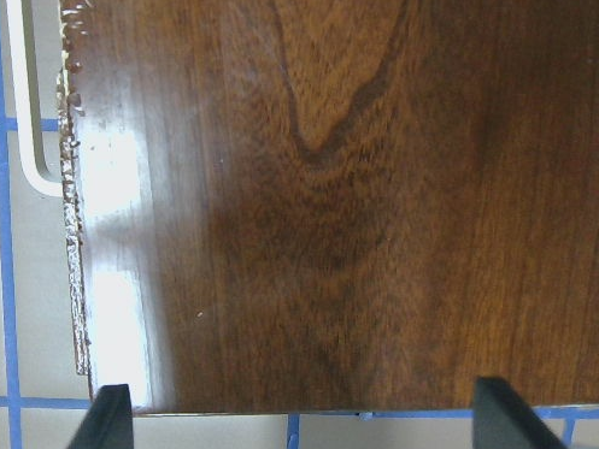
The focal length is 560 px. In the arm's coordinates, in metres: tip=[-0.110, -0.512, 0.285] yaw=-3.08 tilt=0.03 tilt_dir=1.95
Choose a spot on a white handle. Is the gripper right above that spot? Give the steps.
White handle: pixel (43, 183)
Where the gripper would land: (283, 299)
Error right in the picture ≈ -0.118 m
Error up in the picture ≈ 0.045 m
Picture right, in the arm's axes = (cos(yaw), sin(yaw)) = (cos(-3.08), sin(-3.08)) = (-0.998, -0.062)
Picture up, in the arm's axes = (-sin(yaw), cos(yaw)) = (0.062, -0.998)
Move = error right × picture right + error up × picture up = -0.118 × (-0.998, -0.062) + 0.045 × (0.062, -0.998) = (0.121, -0.038) m
Target = tip + move = (-0.110, -0.512) + (0.121, -0.038) = (0.011, -0.550) m
Distance to move = √(0.121² + (-0.038)²) = 0.127 m
Lined up (within 0.02 m)? 0.127 ≥ 0.02, so no
